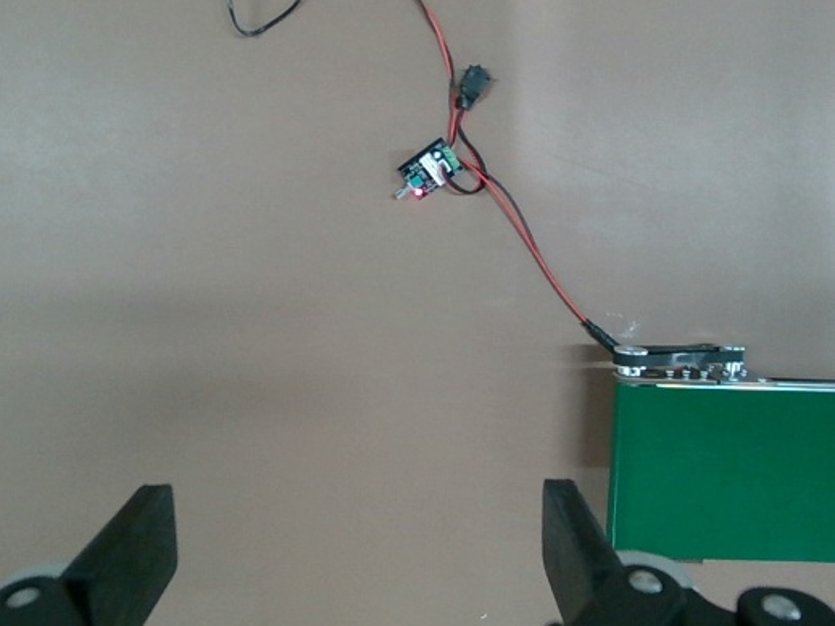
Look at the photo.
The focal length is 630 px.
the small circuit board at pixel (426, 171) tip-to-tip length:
6.5 cm
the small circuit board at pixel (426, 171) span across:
3.6 cm
